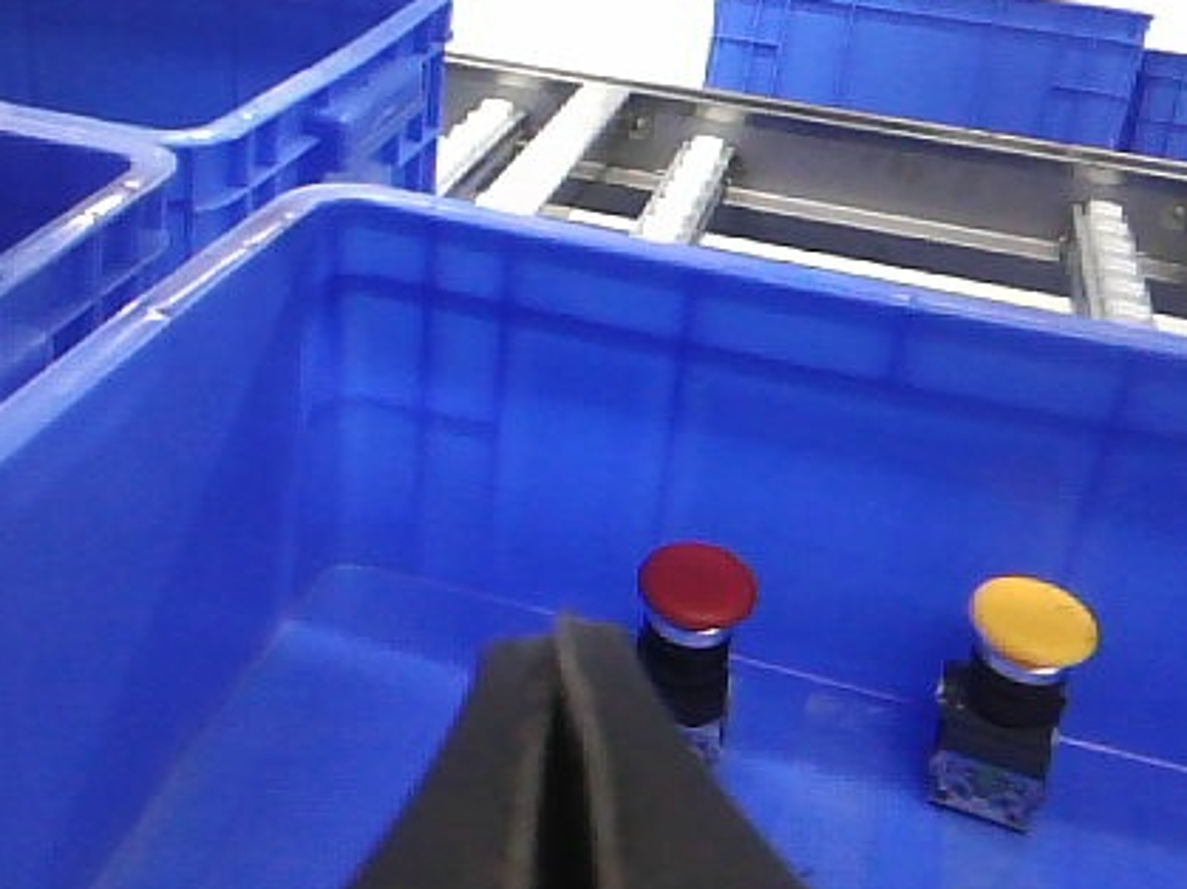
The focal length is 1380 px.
Question: A person stands across from the camera looking straight at it. To that person, is the yellow cap at 1032,621 on the left or right side of the red button at 698,587?
Answer: Left

Question: If the yellow cap at 1032,621 were slid straight toward the red button at 698,587, would it move left or right across the image?
Answer: Left

